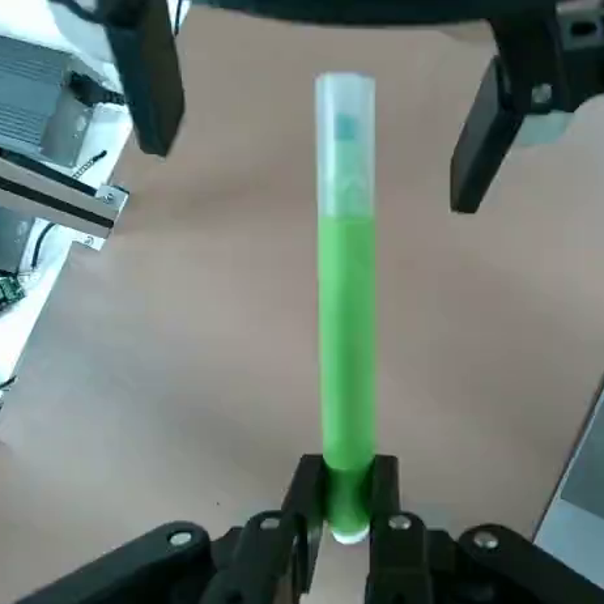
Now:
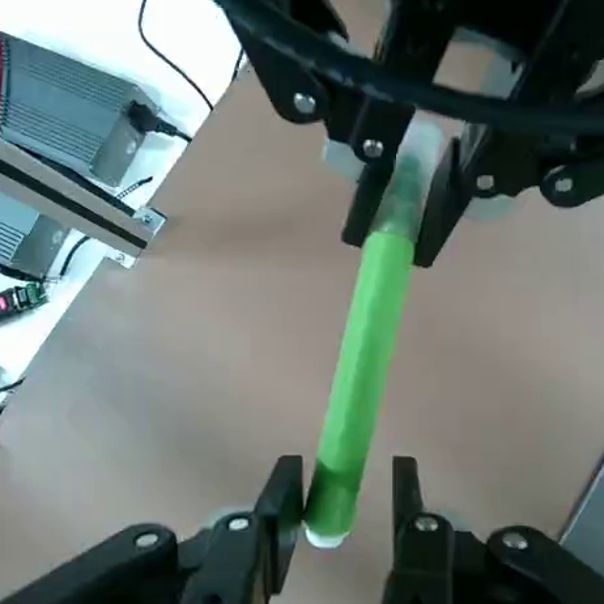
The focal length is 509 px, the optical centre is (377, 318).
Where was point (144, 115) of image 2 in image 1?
[87, 86]
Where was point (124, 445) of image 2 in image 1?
[125, 428]
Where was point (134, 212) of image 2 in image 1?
[95, 191]
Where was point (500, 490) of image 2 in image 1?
[503, 425]
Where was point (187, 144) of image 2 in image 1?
hidden
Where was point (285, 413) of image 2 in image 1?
[279, 376]
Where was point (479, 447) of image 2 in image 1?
[478, 385]
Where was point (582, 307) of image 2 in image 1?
[569, 228]
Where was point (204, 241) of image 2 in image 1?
[171, 211]
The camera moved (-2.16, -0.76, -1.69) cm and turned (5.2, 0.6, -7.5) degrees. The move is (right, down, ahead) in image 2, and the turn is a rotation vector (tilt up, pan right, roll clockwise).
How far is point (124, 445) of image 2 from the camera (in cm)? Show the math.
Match in image 1: (125, 428)
Lens distortion: small
Corrected for the turn = (125, 428) rotated by (-5.2, -0.6, 7.5) degrees = (97, 443)
Disparity in x = 97 − 124 = -27 px
Pixels from centre = 97 − 377 = -280 px
Depth = (focal length × move right − pixels from centre × move ahead) ÷ disparity = (509 × (-2.16) − (-280) × (-1.69)) ÷ (-27) = (-1099.44 − 473.2) ÷ (-27) = -1572.64 ÷ (-27) = 58.2 cm
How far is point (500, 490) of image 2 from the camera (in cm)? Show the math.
Match in image 1: (503, 425)
Lens distortion: small
Corrected for the turn = (503, 425) rotated by (-5.2, -0.6, 7.5) degrees = (482, 490)
Disparity in x = 482 − 500 = -18 px
Pixels from centre = 482 − 377 = 105 px
Depth = (focal length × move right − pixels from centre × move ahead) ÷ disparity = (509 × (-2.16) − 105 × (-1.69)) ÷ (-18) = (-1099.44 − (-177.45)) ÷ (-18) = -921.99 ÷ (-18) = 51.2 cm
